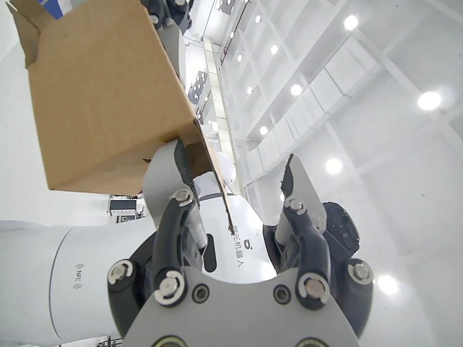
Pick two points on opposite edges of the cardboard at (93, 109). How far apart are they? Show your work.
Actual size ≈ 8.1 cm
Edge pixels: (35, 122), (183, 90)
Size in pixels = √((183 − 35)² + (122 − 90)²) = 151 px
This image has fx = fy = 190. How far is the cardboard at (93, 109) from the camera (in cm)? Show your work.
Distance from the camera = focal length × actual size ÷ size in pixels = 190 × 8.1 ÷ 151 = 10.2 cm
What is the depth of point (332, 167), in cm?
385.5
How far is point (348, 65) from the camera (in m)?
3.121
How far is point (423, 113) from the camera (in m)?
2.637
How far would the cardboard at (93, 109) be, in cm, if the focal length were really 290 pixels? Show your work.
Distance from the camera = focal length × actual size ÷ size in pixels = 290 × 8.1 ÷ 151 = 15.6 cm
